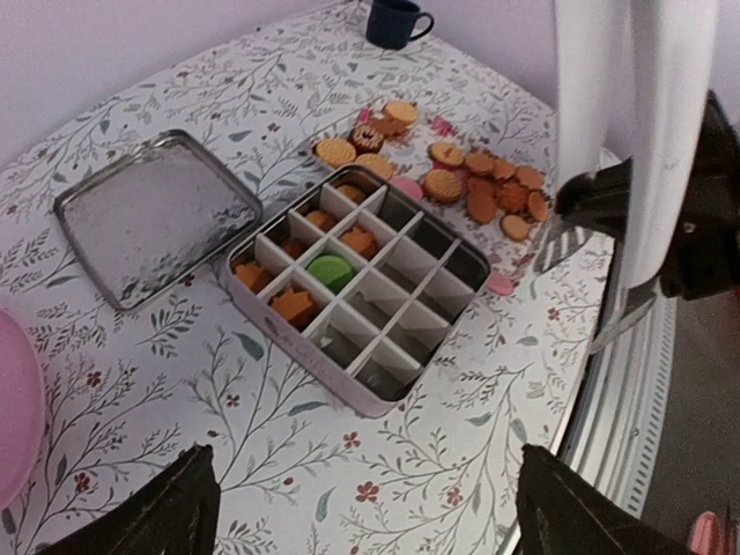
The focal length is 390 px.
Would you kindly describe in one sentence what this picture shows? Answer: A table with a floral-patterned cloth holds a divided box with some cookie-like pieces inside, a rectangular tray, more round and shaped pieces, and a dark mug, with parts of robot grippers in view.
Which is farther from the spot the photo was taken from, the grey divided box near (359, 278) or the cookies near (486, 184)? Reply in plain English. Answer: For the grey divided box near (359, 278) versus the cookies near (486, 184), the deeper object is the cookies.
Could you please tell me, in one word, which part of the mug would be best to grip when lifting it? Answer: Handle
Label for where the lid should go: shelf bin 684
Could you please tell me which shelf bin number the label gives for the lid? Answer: Shelf bin 684
